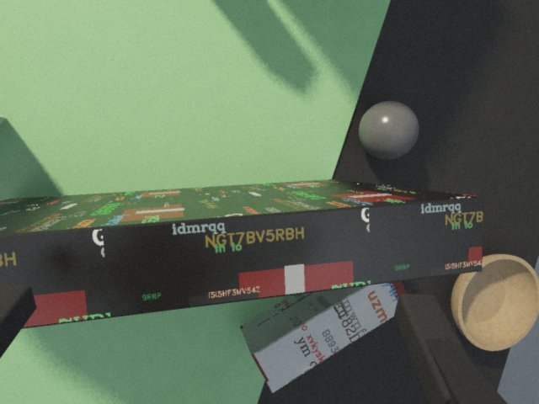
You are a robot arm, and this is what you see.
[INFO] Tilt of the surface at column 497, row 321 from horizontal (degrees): 46 deg
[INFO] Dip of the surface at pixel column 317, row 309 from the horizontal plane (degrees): 89 deg
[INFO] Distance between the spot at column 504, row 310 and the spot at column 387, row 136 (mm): 206 millimetres
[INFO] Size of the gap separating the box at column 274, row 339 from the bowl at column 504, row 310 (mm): 59 millimetres
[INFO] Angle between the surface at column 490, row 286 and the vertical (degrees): 90 deg
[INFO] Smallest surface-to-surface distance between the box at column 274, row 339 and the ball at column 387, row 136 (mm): 75 millimetres
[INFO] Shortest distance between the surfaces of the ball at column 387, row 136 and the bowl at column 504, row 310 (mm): 113 millimetres
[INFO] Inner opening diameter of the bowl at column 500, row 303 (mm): 75 millimetres
